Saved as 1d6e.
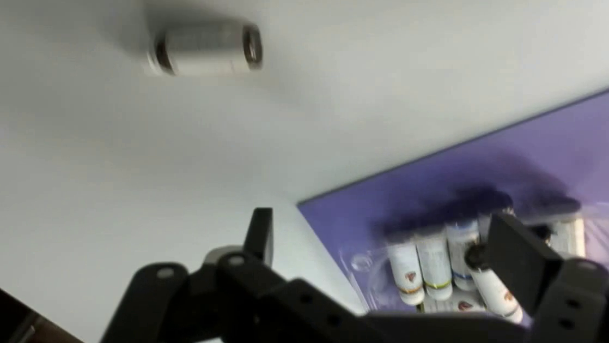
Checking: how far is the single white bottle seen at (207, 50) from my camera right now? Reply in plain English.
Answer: The camera depth at the single white bottle seen at (207, 50) is 254 millimeters.
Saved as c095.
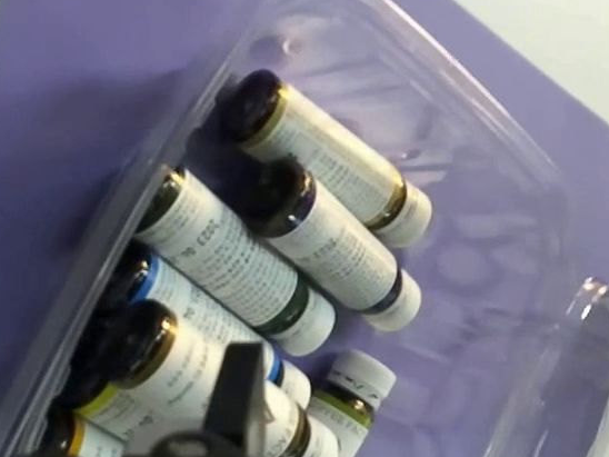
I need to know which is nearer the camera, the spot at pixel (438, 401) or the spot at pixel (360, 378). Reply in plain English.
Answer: Of the spot at pixel (438, 401) and the spot at pixel (360, 378), the shallower in depth is the spot at pixel (360, 378).
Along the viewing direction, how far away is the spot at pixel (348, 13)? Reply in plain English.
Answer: The camera is separated from the spot at pixel (348, 13) by 277 millimeters.
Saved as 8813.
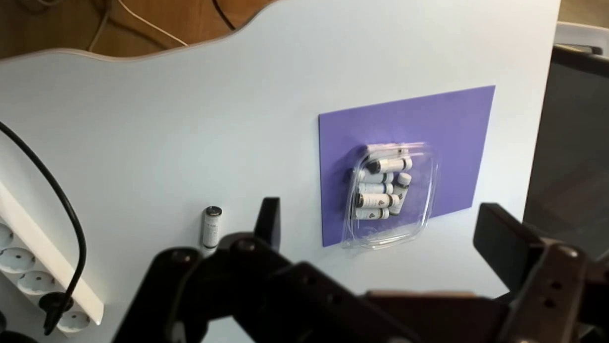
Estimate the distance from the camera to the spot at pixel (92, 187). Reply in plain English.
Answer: Looking through the camera, the spot at pixel (92, 187) is about 488 millimeters away.
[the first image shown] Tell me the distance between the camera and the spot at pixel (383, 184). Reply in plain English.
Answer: The spot at pixel (383, 184) is at a depth of 314 millimeters.
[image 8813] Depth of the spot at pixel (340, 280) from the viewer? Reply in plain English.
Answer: Judging by eye, the spot at pixel (340, 280) is 721 millimeters from the camera.
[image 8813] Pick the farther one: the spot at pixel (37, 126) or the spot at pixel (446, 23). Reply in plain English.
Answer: As for the spot at pixel (37, 126) and the spot at pixel (446, 23), the farther away is the spot at pixel (446, 23).
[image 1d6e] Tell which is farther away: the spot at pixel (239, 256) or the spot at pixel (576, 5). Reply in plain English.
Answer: Of the spot at pixel (239, 256) and the spot at pixel (576, 5), the one with the larger depth is the spot at pixel (576, 5).
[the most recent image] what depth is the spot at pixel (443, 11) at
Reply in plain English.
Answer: The depth of the spot at pixel (443, 11) is 529 millimeters.
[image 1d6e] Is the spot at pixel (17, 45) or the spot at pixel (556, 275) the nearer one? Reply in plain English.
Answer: For the spot at pixel (17, 45) versus the spot at pixel (556, 275), closer to the camera is the spot at pixel (556, 275).
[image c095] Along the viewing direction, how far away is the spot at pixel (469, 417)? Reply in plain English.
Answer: Judging by eye, the spot at pixel (469, 417) is 332 millimeters from the camera.
